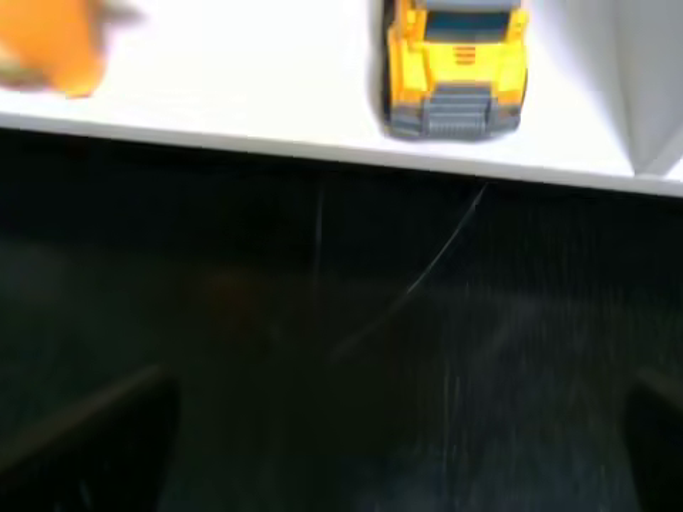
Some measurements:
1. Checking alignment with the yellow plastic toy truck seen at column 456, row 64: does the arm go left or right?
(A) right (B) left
(A) right
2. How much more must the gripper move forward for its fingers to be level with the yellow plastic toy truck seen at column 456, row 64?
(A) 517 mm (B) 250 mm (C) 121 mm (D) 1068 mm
(C) 121 mm
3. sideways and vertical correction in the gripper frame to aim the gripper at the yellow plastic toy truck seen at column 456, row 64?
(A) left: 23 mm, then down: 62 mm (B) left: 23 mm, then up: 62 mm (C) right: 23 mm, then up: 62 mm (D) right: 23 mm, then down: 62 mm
(C) right: 23 mm, then up: 62 mm
